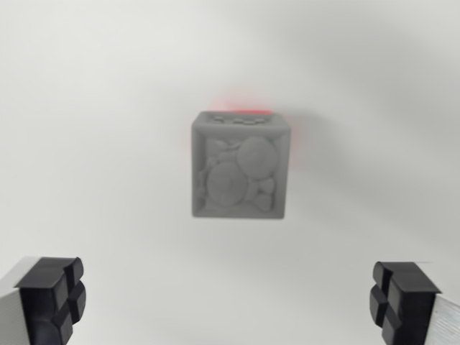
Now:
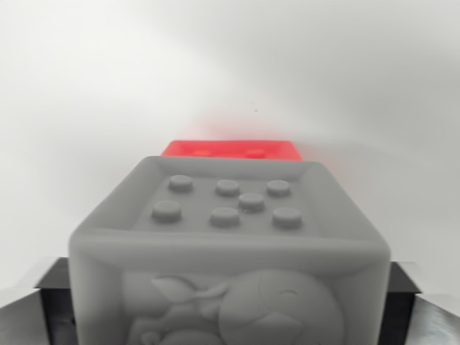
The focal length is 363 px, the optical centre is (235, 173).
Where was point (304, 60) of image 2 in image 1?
[278, 66]
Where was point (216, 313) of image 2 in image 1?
[236, 154]
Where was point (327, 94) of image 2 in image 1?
[291, 85]
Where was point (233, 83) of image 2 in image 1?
[239, 79]
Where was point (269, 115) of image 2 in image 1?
[259, 96]
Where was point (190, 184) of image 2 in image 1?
[223, 119]
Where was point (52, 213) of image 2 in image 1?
[137, 153]
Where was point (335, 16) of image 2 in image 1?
[294, 43]
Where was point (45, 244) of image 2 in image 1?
[132, 172]
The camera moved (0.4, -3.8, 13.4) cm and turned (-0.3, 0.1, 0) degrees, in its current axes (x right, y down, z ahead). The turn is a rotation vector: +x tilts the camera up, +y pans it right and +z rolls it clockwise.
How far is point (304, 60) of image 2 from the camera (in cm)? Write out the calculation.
Same point in image 1: (278, 66)
Lens distortion: small
Without the rotation = (278, 66) rotated by (0.3, -0.1, 0) degrees = (277, 64)
Parallax in x = 277 - 304 = -27 px
Pixels from centre = 277 - 235 = 42 px
Depth = (focal length * move right - pixels from centre * move ahead) / parallax = (363 * 0.4 - 42 * 13.4) / (-27) = (145.2 - 562.8) / (-27) = -417.6 / (-27) = 15.5 cm
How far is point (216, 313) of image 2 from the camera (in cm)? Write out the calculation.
Same point in image 1: (236, 154)
Lens distortion: small
Without the rotation = (236, 154) rotated by (0.3, -0.1, 0) degrees = (235, 152)
Parallax in y = 152 - 313 = -161 px
Pixels from centre = 152 - 173 = -21 px
Depth = (focal length * move down - pixels from centre * move ahead) / parallax = (363 * (-3.8) - (-21) * 13.4) / (-161) = (-1379.4 - (-281.4)) / (-161) = -1098 / (-161) = 6.8 cm
